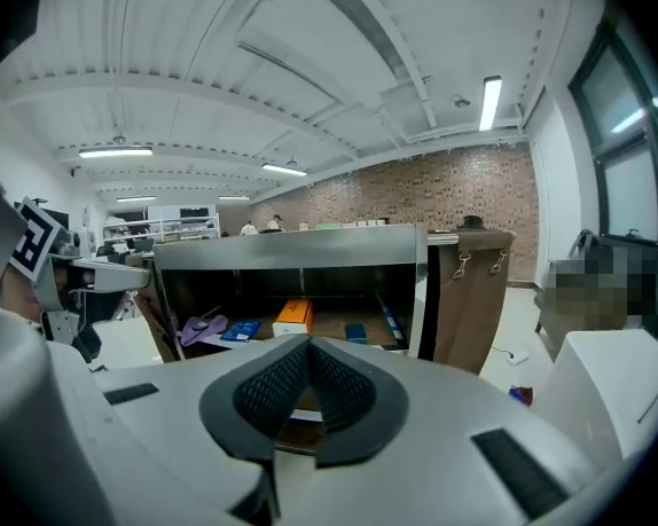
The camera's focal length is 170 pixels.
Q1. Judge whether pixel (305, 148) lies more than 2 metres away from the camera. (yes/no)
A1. Yes

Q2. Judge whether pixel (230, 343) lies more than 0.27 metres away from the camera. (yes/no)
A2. Yes

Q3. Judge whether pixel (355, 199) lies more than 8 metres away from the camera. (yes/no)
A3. No

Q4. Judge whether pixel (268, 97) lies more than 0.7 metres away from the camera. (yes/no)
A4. Yes

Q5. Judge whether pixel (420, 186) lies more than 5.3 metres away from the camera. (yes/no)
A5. No

